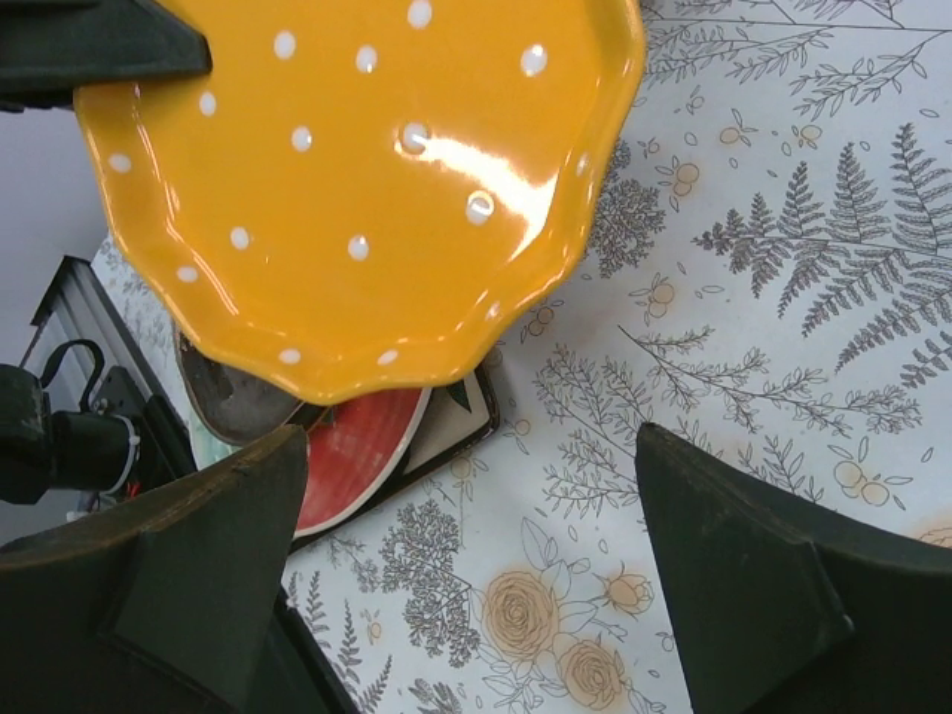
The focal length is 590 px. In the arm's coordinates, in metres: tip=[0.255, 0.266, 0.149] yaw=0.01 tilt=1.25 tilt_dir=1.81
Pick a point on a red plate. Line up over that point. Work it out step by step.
Red plate: at (354, 452)
Spot straight below the gripper: (643, 485)
Offset right in the picture ≈ -0.150 m
Offset up in the picture ≈ 0.022 m
Picture right, in the arm's axes = (cos(yaw), sin(yaw)) = (cos(0.01), sin(0.01)) = (1.000, 0.010)
Picture up, in the arm's axes = (-sin(yaw), cos(yaw)) = (-0.010, 1.000)
Move = offset right · picture right + offset up · picture up = -0.150 · (1.000, 0.010) + 0.022 · (-0.010, 1.000) = (-0.150, 0.020) m
New position = tip + move = (0.255, 0.266) + (-0.150, 0.020) = (0.105, 0.286) m
Distance to move = √((-0.150)² + 0.020²) = 0.151 m
Lined up to begin with (within 0.02 m)? 0.151 ≥ 0.02, so no
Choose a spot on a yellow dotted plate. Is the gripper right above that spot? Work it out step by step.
Yellow dotted plate: at (345, 207)
Spot straight below the gripper: (643, 485)
Offset right in the picture ≈ -0.046 m
Offset up in the picture ≈ 0.079 m
Picture right, in the arm's axes = (cos(yaw), sin(yaw)) = (cos(0.01), sin(0.01)) = (1.000, 0.010)
Picture up, in the arm's axes = (-sin(yaw), cos(yaw)) = (-0.010, 1.000)
Move = offset right · picture right + offset up · picture up = -0.046 · (1.000, 0.010) + 0.079 · (-0.010, 1.000) = (-0.047, 0.079) m
New position = tip + move = (0.255, 0.266) + (-0.047, 0.079) = (0.208, 0.345) m
Distance to move = √((-0.047)² + 0.079²) = 0.092 m
Lined up (within 0.02 m)? 0.092 ≥ 0.02, so no
